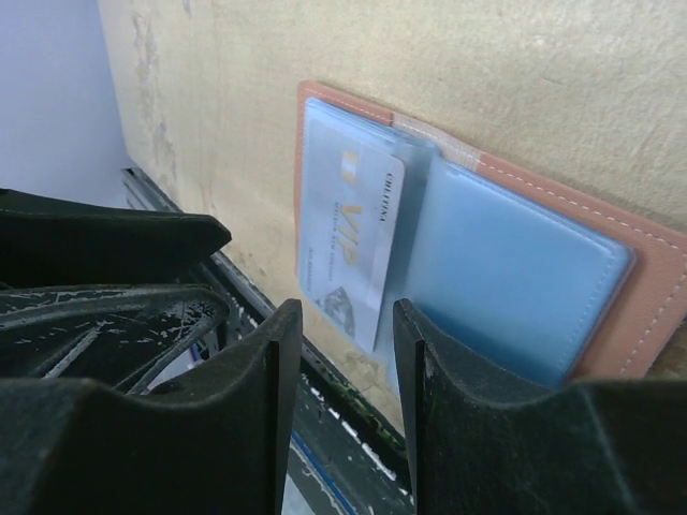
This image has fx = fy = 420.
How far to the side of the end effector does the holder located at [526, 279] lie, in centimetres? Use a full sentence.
Measured left/right from the fingertips, the holder located at [526, 279] sits 4.6 centimetres to the right.

